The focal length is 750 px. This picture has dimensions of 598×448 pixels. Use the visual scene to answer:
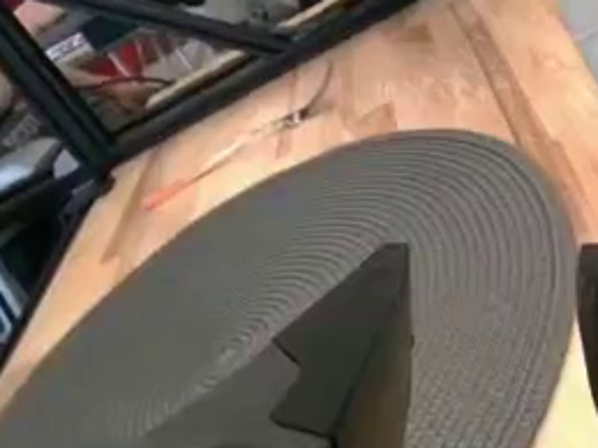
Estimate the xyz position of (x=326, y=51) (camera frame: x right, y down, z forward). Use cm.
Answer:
(2.8, -16.5, 71.1)

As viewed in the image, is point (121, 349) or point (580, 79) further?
point (121, 349)

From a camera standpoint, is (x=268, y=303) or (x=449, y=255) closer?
(x=449, y=255)

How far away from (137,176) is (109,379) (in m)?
0.305

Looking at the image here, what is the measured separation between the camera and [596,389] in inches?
3.68

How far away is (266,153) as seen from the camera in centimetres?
58.7

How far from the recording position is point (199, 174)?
0.632 meters

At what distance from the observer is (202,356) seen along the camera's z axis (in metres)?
0.413

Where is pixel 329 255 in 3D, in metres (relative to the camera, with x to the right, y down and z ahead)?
(0.018, 0.016, 0.414)

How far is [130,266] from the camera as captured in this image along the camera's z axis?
0.561 meters

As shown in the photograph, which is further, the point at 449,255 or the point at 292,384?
the point at 449,255

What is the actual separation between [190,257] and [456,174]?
0.646 ft

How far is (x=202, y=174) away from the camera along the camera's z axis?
62.9 centimetres

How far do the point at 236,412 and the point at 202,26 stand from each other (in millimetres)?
710

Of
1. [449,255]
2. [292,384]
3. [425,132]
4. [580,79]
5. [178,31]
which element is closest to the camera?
[292,384]

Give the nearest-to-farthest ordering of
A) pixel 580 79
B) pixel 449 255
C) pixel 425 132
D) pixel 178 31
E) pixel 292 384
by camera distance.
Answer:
pixel 292 384 → pixel 449 255 → pixel 580 79 → pixel 425 132 → pixel 178 31

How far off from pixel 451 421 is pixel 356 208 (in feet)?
0.584

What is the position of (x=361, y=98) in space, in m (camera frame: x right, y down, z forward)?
(0.049, -0.097, 0.569)

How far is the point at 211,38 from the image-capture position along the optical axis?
73.5 centimetres

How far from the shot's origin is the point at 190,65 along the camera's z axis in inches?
34.28

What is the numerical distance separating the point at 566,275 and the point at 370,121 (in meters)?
0.252

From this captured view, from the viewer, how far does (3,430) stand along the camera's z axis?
0.476 m

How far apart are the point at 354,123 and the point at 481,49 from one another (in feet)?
0.345
